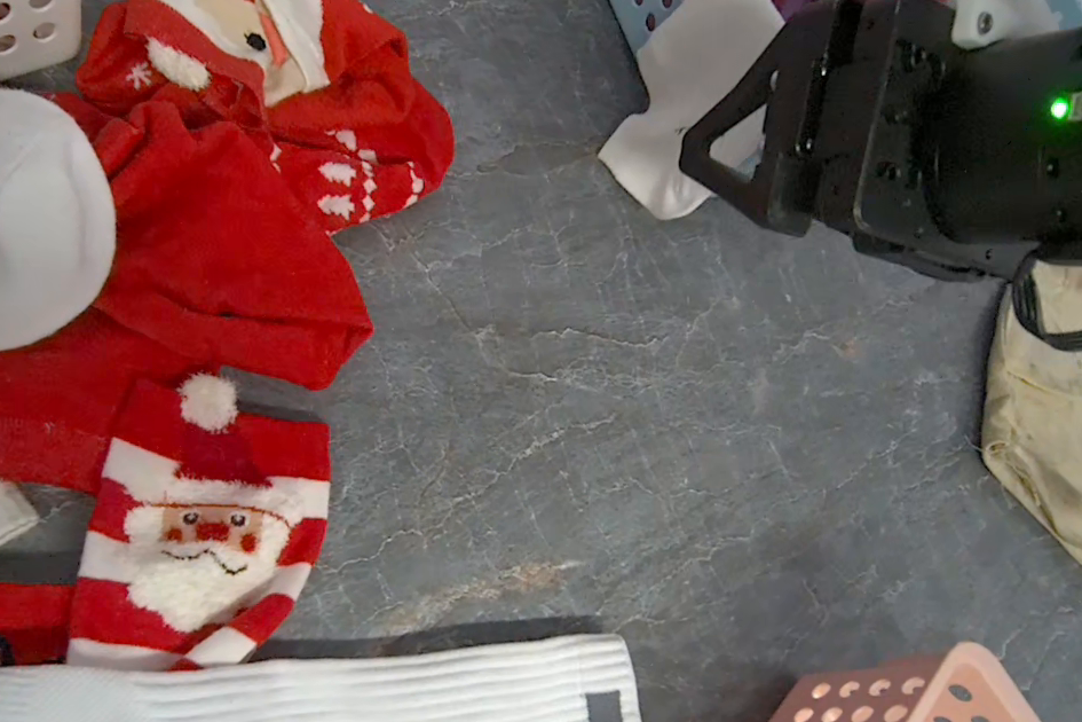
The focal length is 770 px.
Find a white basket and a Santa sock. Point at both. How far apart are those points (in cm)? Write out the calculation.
White basket: at (6, 33), depth: about 26.9 cm
Santa sock: at (212, 502), depth: about 27.3 cm
Gap across the image: about 16.9 cm
Depth gap = 27.3 - 26.9 = 0.4 cm
Distance = sqrt(gap across the image^2 + depth gap^2) = sqrt(16.9^2 + 0.4^2) = 16.9 cm
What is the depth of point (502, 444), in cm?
33.5
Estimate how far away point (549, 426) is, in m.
0.345
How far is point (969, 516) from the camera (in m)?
0.435
